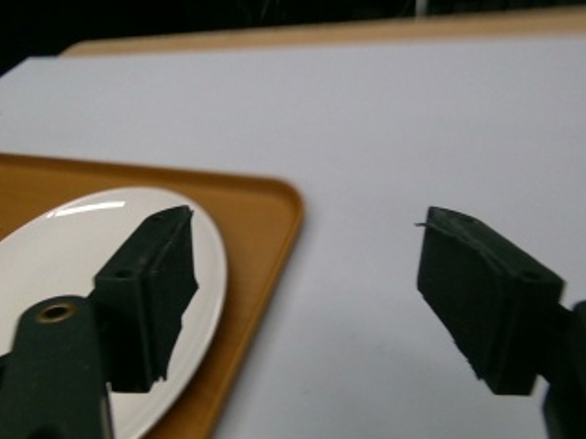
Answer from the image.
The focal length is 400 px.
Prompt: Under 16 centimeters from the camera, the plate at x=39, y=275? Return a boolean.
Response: false

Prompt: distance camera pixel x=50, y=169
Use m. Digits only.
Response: 0.369

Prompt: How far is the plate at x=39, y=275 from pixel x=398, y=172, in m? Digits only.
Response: 0.258

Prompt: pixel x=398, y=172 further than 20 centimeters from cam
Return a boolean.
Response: true

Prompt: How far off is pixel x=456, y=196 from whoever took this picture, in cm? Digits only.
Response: 25.3

